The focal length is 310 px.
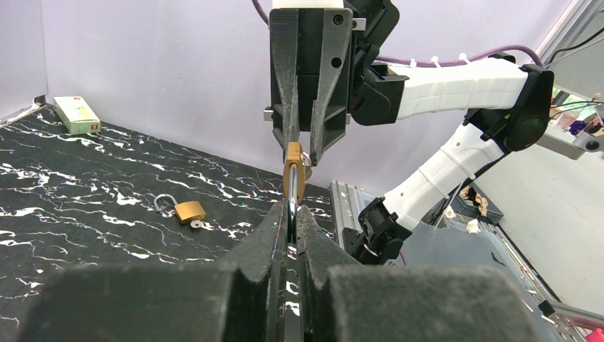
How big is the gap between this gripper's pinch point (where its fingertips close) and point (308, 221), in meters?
0.034

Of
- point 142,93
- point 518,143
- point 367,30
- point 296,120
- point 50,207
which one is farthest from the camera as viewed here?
point 142,93

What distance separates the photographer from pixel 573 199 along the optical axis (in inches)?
87.33

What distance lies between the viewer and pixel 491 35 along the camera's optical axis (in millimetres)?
656

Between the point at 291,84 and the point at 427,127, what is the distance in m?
0.648

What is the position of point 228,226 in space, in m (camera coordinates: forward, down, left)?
(0.590, 0.101, 0.129)

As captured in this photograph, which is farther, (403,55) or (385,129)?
(385,129)

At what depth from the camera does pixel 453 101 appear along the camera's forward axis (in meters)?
0.399

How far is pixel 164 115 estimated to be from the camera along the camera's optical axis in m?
0.756

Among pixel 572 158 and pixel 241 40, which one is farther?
pixel 572 158

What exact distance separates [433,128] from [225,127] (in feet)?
1.726

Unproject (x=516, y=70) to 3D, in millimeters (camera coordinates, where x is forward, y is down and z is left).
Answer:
(399, -135, -288)

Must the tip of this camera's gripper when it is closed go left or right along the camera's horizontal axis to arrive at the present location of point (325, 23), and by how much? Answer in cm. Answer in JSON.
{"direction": "right", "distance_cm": 2.4}

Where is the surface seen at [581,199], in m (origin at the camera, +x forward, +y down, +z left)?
(2.173, 0.180, -2.037)

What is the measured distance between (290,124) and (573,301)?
9.067 ft

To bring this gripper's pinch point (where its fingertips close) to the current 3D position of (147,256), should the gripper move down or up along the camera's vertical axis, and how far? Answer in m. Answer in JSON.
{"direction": "down", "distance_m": 0.112}

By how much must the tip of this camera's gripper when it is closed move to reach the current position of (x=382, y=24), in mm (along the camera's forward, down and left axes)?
(173, -175, -93)

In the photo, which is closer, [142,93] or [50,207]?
[50,207]

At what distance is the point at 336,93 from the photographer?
0.834 feet

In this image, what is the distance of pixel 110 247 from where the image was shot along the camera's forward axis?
1.540ft

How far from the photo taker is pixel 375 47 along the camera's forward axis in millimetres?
332

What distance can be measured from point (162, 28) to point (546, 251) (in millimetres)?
2851

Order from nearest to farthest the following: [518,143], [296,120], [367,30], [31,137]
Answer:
[296,120]
[367,30]
[518,143]
[31,137]

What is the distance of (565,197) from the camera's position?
2.277 m

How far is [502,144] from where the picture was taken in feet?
1.461

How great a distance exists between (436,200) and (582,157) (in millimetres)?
2559

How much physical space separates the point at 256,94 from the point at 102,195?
383 millimetres
